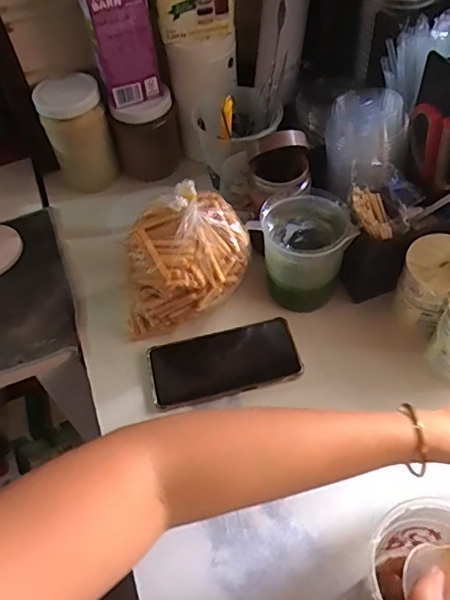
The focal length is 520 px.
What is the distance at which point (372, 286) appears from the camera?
0.62 meters

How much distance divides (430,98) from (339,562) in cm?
47.3

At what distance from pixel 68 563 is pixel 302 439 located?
0.487ft

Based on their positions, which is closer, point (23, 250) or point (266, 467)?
point (266, 467)

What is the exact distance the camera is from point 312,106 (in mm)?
669

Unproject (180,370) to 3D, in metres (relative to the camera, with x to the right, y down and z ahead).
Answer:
(-0.055, 0.085, 0.632)

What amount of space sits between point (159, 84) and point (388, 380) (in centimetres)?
48.7

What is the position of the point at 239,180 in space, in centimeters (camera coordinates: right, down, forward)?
(1.9, -15.7, 67.4)

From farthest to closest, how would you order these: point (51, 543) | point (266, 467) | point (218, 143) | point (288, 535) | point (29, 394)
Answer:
point (29, 394) > point (218, 143) > point (288, 535) > point (266, 467) > point (51, 543)

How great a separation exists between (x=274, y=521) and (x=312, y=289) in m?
0.25

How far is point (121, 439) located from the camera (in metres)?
0.31

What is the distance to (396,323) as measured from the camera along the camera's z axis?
0.60 m

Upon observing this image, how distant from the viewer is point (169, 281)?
52.8cm

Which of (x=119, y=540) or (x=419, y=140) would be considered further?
(x=419, y=140)

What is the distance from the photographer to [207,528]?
491 mm

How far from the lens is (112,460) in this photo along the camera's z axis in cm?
29.3

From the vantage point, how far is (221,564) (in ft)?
1.57

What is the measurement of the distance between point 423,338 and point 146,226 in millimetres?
332

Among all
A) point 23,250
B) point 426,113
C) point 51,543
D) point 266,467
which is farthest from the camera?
point 23,250

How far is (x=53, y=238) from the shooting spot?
0.72 m

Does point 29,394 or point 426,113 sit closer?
point 426,113

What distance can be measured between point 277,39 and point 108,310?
38.9 cm

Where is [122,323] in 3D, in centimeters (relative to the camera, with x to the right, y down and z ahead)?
(-12.2, 2.7, 61.7)
